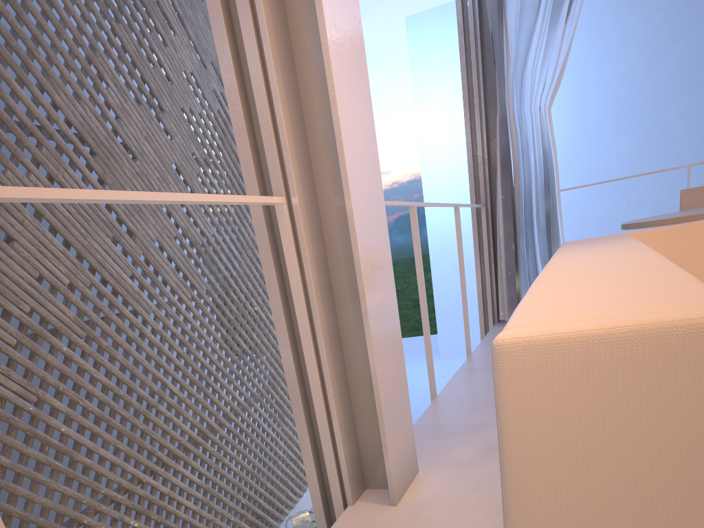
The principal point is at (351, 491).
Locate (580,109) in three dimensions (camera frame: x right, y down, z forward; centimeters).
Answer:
(285, -477, 706)

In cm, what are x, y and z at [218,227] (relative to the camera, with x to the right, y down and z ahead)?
(-85, -168, 360)

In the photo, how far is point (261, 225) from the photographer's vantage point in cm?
83

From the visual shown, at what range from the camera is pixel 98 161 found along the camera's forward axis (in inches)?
101

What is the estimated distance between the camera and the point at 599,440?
29cm

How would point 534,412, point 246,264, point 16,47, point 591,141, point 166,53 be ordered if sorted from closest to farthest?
point 534,412 < point 16,47 < point 166,53 < point 246,264 < point 591,141

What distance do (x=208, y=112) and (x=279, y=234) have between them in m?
3.45

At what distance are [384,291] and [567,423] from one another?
2.17 feet

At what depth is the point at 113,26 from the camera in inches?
107

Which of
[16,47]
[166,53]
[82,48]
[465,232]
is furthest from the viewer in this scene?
[465,232]

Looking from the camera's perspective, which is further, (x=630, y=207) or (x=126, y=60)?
(x=630, y=207)

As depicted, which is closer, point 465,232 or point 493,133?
point 493,133

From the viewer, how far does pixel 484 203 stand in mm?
2354

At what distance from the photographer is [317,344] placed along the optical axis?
0.89m

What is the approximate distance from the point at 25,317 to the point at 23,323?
27mm

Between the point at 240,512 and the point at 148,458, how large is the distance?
902 mm

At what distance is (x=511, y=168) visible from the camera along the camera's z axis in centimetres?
224

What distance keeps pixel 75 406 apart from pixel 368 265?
202cm

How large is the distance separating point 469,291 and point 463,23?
6535mm

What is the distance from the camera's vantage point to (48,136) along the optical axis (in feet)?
7.78

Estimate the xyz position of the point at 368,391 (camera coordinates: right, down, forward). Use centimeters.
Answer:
(3, -17, 95)

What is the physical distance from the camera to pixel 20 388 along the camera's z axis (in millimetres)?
2104

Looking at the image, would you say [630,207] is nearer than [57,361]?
No
